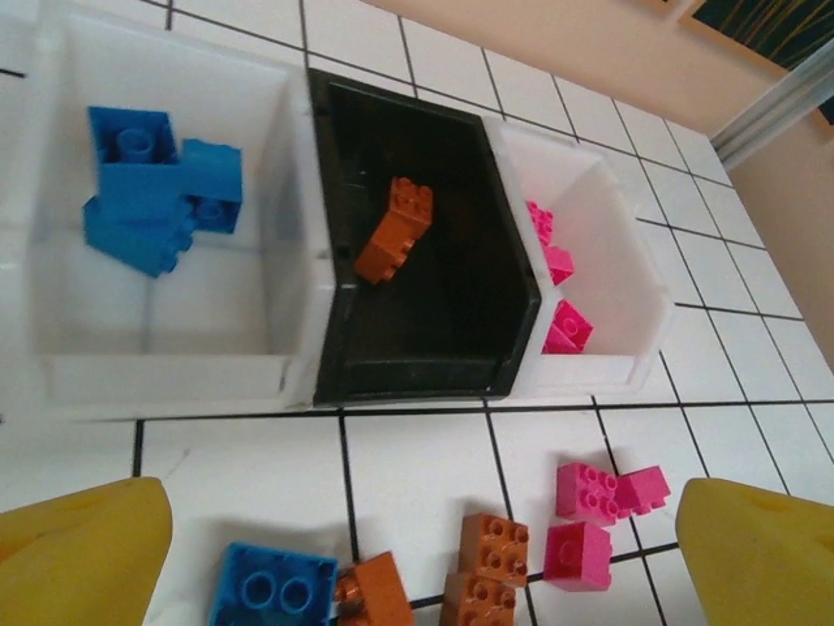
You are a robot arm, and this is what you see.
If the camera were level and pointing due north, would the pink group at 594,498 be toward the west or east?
east
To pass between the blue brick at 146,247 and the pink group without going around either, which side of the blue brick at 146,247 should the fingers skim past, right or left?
right
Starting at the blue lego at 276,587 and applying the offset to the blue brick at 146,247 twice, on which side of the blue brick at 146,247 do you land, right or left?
left
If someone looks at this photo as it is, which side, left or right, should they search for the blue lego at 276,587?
left
